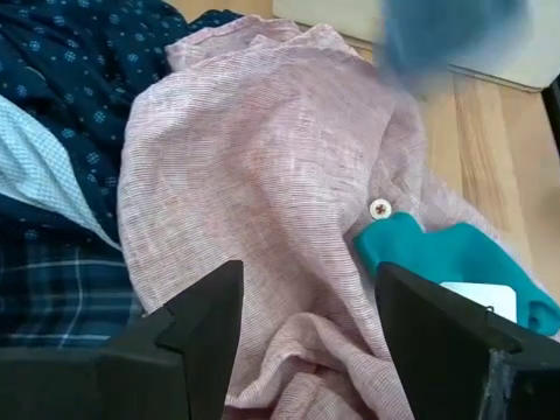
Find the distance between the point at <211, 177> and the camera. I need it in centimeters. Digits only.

18.7

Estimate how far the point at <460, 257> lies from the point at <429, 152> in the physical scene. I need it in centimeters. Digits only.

12.1

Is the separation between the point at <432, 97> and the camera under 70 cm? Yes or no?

yes

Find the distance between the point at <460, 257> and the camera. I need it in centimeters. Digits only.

22.1

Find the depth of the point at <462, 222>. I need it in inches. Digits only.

9.5

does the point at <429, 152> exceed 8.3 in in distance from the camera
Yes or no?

yes

